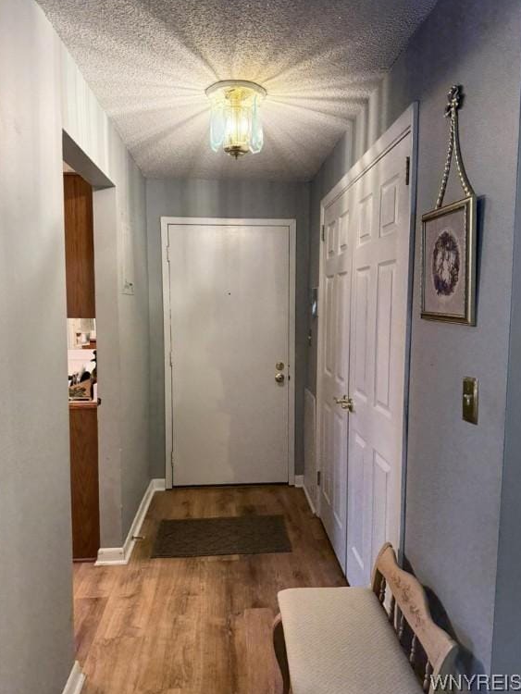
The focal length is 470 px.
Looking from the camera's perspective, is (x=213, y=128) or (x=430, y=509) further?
(x=213, y=128)

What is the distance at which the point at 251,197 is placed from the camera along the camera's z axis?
345 centimetres

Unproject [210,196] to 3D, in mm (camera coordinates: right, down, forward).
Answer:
(-366, -1100, 3433)

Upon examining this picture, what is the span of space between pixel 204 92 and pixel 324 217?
116 centimetres

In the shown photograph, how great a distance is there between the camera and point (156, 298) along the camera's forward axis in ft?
11.4

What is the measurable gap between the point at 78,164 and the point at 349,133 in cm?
132

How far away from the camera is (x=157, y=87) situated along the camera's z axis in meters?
1.94

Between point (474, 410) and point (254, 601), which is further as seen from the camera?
point (254, 601)

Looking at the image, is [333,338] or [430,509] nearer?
[430,509]

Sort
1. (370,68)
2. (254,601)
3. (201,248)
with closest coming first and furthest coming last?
(370,68)
(254,601)
(201,248)

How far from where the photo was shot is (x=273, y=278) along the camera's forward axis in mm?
3528

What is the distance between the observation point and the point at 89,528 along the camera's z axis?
8.47ft

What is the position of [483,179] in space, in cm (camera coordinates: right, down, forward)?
(55, -41, 116)

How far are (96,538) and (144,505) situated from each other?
63 centimetres

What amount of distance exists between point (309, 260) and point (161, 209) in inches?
45.2

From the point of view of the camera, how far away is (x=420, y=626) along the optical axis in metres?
1.31

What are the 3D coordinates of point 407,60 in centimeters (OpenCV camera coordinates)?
(51, -99, 162)

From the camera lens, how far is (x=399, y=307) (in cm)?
169

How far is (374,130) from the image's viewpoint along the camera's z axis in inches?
78.4

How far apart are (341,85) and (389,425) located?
1.39 m

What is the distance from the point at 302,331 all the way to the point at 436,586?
7.67ft

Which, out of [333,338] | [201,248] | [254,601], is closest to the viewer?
[254,601]

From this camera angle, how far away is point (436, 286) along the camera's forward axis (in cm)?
139
